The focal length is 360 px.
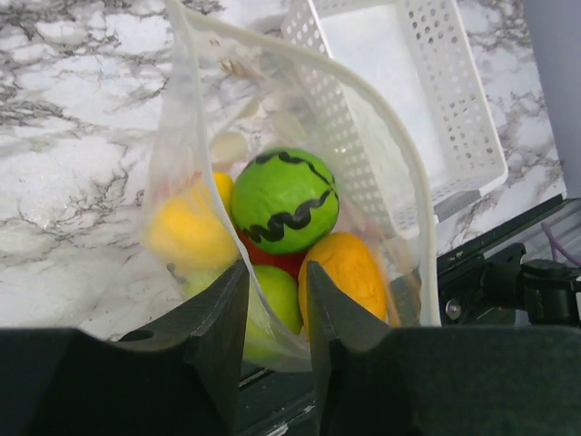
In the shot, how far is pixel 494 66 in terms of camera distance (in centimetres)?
58.7

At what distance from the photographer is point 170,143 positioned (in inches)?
14.48

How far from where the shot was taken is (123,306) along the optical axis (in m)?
0.345

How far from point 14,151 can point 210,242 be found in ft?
0.721

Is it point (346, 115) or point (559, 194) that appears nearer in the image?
point (346, 115)

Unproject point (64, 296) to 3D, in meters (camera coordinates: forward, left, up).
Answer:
(0.325, 0.211, -0.068)

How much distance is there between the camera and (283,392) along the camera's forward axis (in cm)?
41.1

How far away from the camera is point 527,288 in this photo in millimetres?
456

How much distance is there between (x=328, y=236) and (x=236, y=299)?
151 mm

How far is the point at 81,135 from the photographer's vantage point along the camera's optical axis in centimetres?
33.5

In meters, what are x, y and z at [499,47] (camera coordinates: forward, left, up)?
(0.594, -0.349, 0.295)

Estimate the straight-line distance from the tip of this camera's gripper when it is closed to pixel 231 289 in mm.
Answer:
43

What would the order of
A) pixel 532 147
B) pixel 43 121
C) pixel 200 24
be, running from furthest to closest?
pixel 532 147 → pixel 200 24 → pixel 43 121

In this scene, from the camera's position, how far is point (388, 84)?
0.487 meters

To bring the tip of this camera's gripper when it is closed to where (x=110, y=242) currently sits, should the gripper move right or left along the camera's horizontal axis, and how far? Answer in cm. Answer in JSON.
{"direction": "left", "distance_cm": 17.0}

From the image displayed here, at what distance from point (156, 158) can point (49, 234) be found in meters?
0.120

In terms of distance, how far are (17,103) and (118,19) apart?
12.5 centimetres

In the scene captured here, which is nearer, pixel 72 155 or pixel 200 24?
pixel 72 155

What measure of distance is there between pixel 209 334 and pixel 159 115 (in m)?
0.340

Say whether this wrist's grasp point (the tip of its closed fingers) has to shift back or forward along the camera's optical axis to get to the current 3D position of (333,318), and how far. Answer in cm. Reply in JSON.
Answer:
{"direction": "back", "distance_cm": 6.4}

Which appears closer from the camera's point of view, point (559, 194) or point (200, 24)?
point (200, 24)

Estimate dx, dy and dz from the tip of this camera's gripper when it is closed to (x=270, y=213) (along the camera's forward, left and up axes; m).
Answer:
(0.086, 0.009, 0.025)

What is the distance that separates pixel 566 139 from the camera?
65.5 cm

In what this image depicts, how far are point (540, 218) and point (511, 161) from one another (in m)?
0.122

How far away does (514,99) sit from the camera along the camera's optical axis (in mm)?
606

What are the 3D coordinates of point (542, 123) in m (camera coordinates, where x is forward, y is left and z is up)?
(0.637, -0.451, 0.178)

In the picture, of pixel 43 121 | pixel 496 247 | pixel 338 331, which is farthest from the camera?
pixel 496 247
